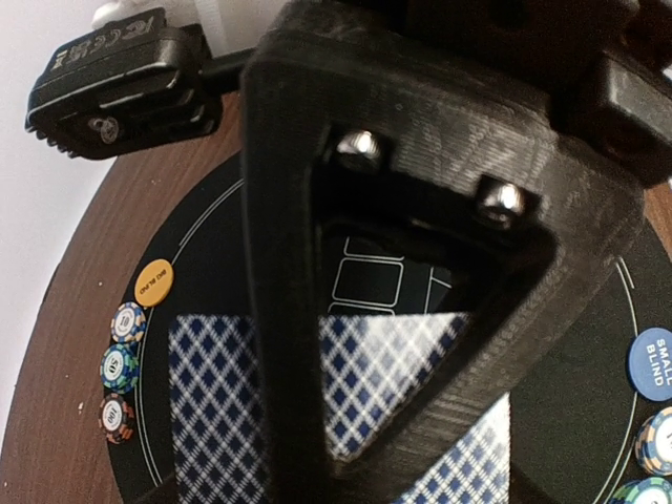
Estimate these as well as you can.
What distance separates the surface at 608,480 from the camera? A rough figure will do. approximately 14 centimeters
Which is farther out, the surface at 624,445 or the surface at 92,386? the surface at 92,386
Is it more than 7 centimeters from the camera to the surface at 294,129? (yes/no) no
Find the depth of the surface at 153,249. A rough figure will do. approximately 33 centimeters
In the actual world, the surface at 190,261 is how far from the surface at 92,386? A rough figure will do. approximately 16 centimeters
